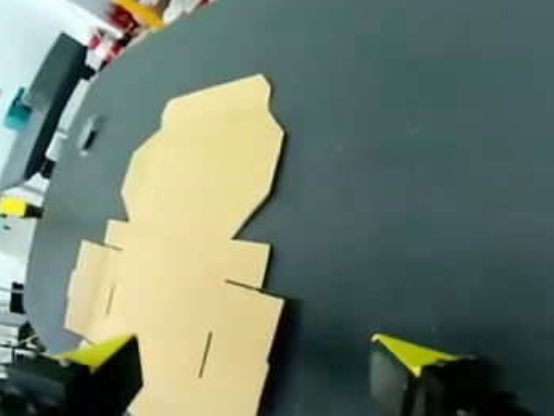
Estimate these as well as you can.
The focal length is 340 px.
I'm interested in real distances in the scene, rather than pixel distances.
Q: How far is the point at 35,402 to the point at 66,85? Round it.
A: 61 in
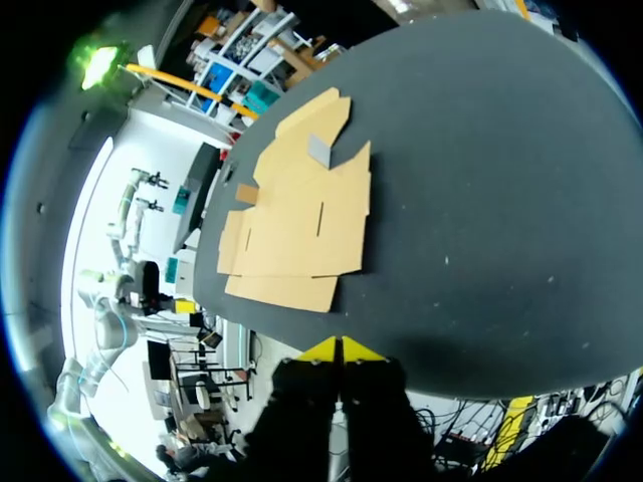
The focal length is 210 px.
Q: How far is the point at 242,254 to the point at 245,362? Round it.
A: 61 in
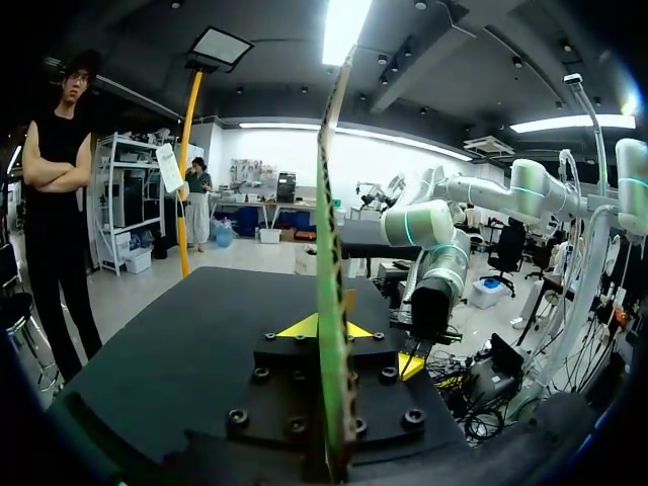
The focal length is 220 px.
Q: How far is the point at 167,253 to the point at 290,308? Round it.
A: 135 in
